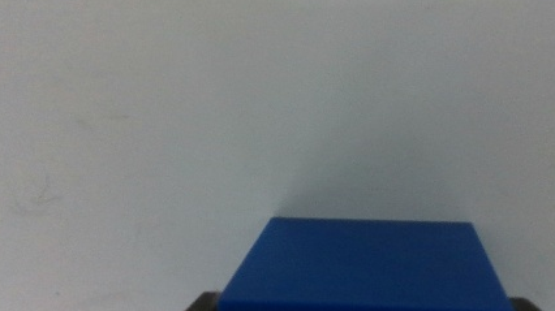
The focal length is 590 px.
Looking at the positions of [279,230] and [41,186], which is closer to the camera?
[279,230]

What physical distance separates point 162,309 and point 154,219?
26mm

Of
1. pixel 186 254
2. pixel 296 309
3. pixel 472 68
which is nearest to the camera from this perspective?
pixel 296 309

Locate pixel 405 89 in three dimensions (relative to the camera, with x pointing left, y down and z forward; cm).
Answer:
(-3.2, -1.7, 14.7)

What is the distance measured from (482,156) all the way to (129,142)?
93mm

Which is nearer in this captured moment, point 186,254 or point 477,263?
point 477,263

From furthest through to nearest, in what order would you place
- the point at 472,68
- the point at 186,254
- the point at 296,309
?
the point at 186,254 → the point at 472,68 → the point at 296,309

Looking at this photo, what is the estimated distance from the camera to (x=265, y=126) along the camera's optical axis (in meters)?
0.155

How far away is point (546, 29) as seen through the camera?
0.140 metres

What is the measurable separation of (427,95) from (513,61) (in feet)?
0.072

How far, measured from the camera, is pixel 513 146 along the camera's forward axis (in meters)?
0.145

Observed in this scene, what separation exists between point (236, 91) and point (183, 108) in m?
0.015

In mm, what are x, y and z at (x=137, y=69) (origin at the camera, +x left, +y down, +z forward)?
(37, -22, 160)

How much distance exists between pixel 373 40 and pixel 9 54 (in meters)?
0.097

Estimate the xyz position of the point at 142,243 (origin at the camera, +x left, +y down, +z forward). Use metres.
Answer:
(0.037, 0.025, 0.166)

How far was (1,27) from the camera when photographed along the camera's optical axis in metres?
0.165

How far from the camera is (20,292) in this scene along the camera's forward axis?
0.175 meters

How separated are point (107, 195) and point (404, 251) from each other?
8.4cm

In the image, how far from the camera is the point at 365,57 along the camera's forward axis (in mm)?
148

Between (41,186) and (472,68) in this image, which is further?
(41,186)

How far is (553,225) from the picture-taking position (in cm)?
14.6

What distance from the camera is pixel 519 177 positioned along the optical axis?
0.477ft

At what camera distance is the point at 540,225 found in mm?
146
